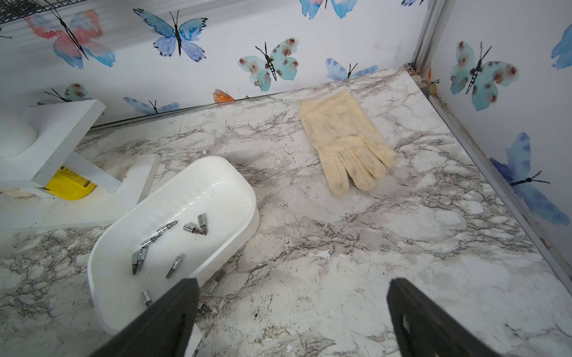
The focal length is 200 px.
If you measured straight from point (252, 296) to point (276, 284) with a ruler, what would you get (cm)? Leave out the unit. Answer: 3.8
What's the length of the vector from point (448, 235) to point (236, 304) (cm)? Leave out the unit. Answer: 32.5
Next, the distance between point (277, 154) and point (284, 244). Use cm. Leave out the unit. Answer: 17.8
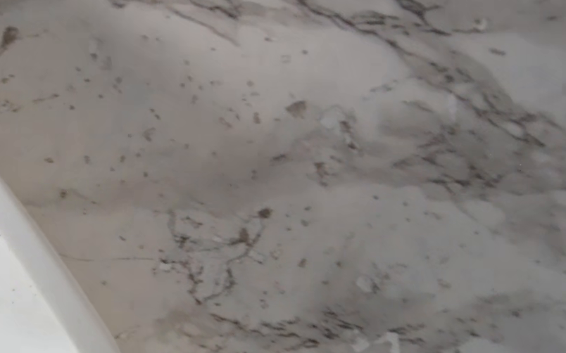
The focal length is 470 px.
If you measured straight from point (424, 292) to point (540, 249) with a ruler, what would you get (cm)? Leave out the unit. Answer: 4.1
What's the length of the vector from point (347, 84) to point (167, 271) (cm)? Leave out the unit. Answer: 8.7
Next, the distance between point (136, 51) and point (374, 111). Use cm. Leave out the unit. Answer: 8.4
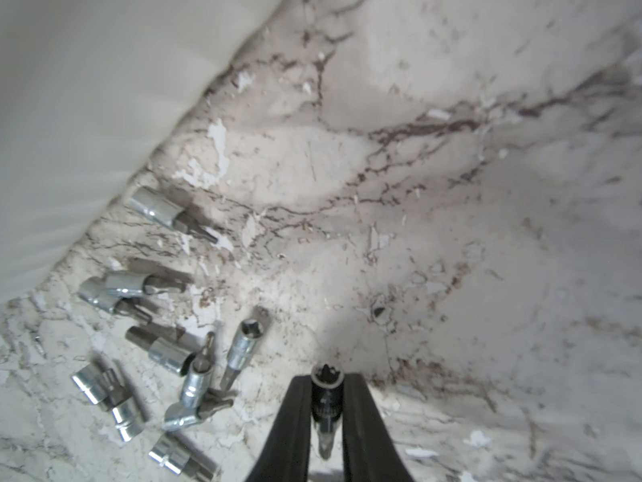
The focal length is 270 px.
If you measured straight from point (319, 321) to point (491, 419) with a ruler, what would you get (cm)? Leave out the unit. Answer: 6.9
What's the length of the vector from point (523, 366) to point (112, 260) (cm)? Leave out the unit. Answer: 16.8
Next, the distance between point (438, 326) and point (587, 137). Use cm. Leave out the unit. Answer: 6.5
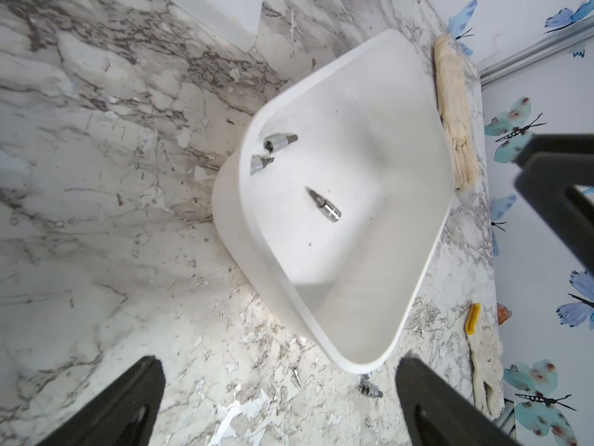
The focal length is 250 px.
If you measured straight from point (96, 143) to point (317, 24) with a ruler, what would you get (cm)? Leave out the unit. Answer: 23.1
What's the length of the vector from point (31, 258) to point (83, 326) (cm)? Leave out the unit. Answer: 3.7
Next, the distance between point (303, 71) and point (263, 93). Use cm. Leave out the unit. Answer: 5.7
